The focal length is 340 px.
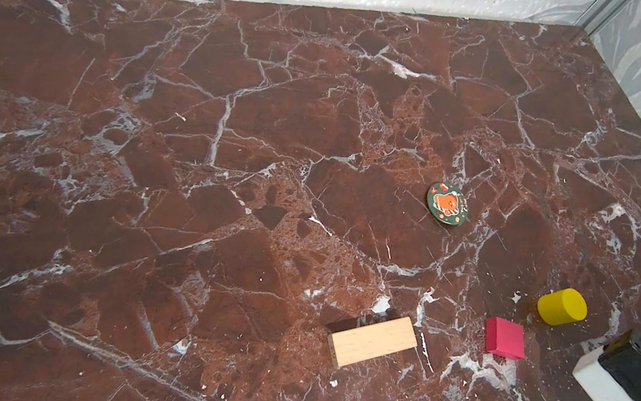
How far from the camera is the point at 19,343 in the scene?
229 millimetres

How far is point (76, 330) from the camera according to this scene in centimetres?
24.1

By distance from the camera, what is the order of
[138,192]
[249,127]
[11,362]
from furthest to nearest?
[249,127], [138,192], [11,362]

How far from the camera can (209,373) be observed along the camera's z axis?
249mm

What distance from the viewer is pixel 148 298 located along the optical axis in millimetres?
262

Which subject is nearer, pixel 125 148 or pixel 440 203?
pixel 125 148

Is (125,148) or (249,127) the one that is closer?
(125,148)

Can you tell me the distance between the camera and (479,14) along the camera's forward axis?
0.608 metres

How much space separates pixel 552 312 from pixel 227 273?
32.5cm

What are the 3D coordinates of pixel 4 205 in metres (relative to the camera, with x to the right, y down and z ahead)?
(-0.245, 0.005, 0.265)

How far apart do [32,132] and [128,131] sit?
7.3cm

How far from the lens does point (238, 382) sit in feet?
0.827

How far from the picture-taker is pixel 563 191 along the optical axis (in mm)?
445

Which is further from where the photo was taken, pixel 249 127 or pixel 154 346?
pixel 249 127

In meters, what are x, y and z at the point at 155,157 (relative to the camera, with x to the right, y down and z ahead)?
(-0.150, -0.035, 0.316)

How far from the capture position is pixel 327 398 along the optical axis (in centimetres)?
26.2

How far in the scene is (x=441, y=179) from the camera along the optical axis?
1.305 feet

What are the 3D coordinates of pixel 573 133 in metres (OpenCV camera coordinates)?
(0.372, -0.090, 0.507)

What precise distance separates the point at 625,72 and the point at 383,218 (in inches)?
24.32

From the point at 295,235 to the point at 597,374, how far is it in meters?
0.247

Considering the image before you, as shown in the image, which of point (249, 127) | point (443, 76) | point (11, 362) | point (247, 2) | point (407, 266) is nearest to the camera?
point (11, 362)

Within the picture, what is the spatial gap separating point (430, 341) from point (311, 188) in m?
0.178

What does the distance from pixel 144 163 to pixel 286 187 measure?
0.130 meters
